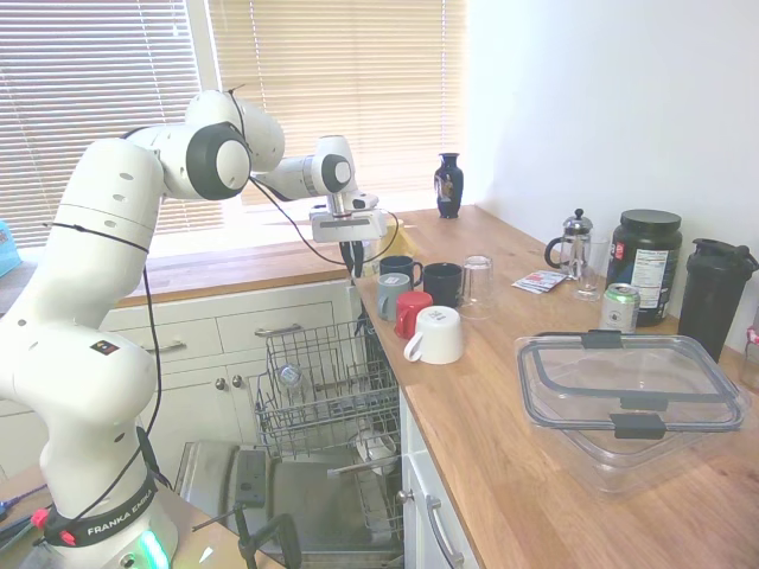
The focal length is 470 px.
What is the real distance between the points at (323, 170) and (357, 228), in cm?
19.2
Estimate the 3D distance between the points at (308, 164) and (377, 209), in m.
0.205
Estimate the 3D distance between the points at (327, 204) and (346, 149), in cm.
13.6
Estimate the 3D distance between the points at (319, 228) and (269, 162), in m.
0.369
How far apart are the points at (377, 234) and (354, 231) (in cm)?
6.5
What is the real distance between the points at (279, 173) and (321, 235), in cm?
21.3
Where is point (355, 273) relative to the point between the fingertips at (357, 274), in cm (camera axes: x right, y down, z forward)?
-0.6, -0.3, -0.1
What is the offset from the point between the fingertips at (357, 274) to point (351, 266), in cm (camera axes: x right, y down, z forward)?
-1.5, -2.1, -1.6
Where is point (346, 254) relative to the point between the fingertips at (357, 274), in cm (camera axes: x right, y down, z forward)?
-2.6, -5.1, -2.3
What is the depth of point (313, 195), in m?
1.043
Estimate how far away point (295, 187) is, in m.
1.036
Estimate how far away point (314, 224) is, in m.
1.190
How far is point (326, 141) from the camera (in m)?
1.064
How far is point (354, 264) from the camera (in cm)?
120.9
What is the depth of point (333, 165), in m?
1.010
